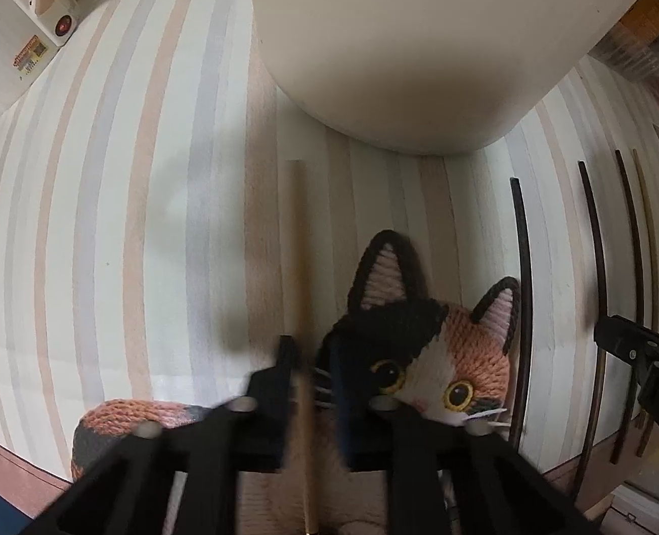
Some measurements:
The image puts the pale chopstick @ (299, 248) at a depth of 125 mm.
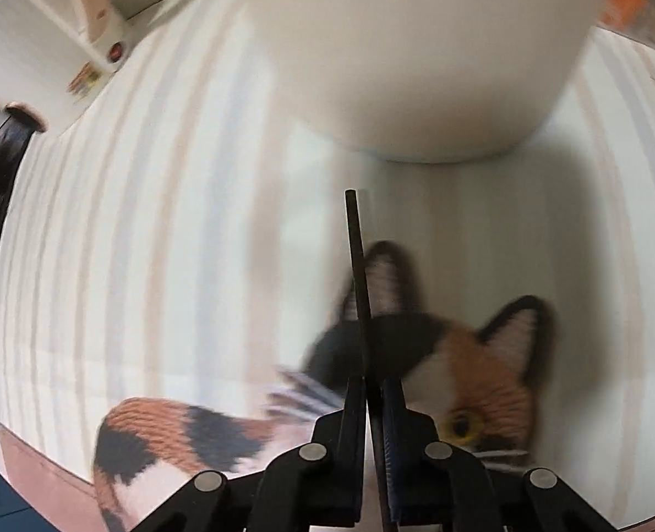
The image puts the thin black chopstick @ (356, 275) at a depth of 134 mm.
